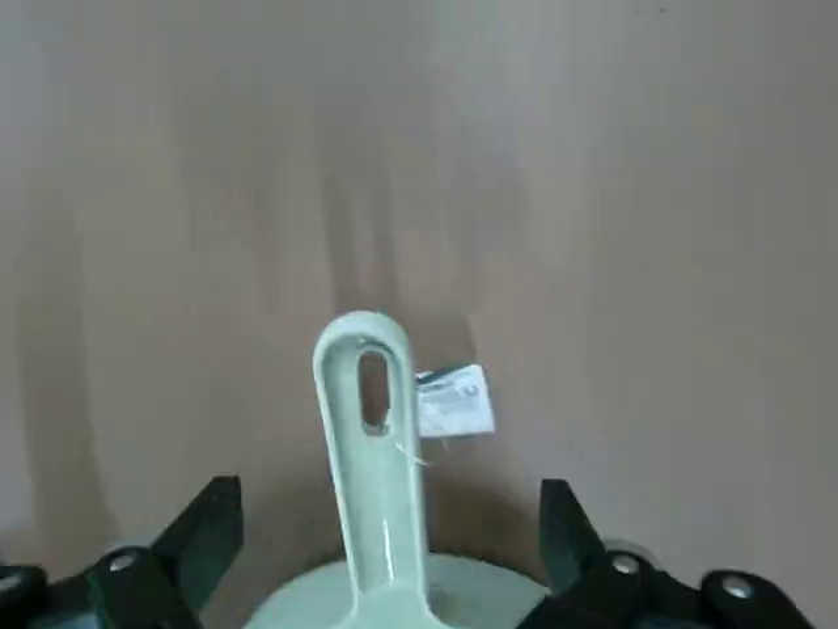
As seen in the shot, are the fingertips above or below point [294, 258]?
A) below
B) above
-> A
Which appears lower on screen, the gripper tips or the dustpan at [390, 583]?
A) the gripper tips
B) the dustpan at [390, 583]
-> B
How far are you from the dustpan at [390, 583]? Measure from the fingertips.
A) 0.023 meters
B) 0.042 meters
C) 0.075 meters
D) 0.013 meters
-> C
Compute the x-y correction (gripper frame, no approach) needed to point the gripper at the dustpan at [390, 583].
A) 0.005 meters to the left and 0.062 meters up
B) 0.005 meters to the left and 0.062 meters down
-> B
